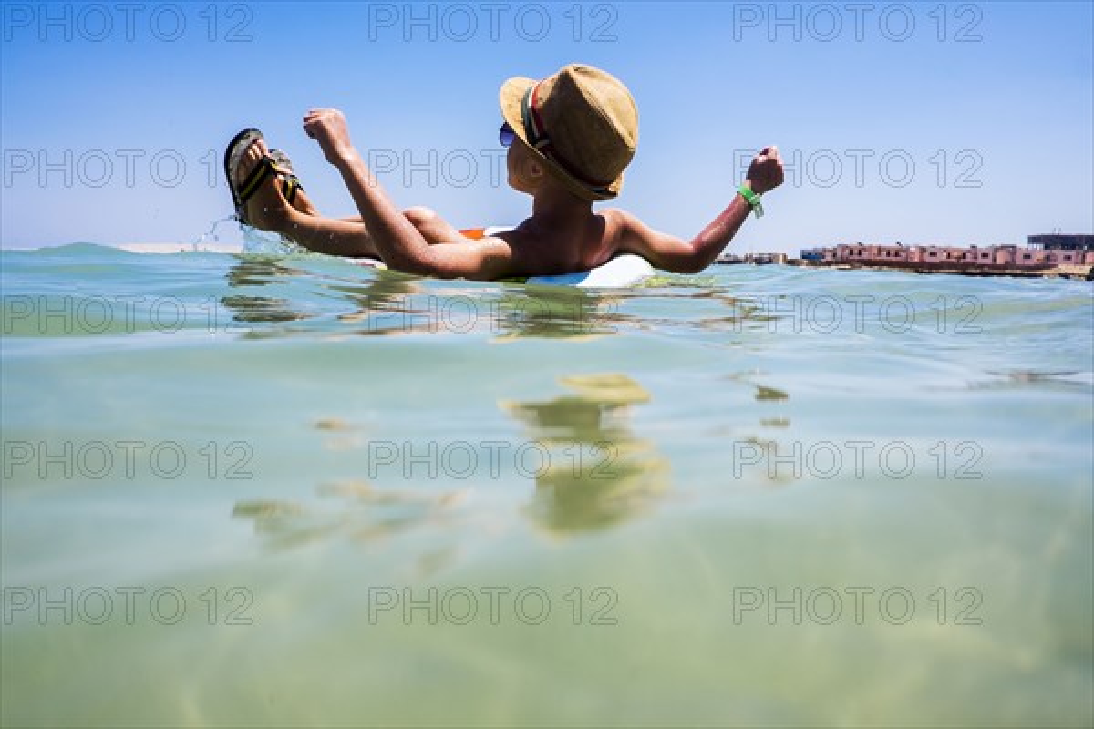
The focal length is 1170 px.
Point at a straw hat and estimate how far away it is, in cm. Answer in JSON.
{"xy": [577, 126], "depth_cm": 198.1}
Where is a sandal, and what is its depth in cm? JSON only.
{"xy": [258, 172], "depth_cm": 217.1}
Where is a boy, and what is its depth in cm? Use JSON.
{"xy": [542, 163], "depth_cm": 202.2}
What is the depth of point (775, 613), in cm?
96.7
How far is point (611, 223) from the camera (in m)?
2.225
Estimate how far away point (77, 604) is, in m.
0.963
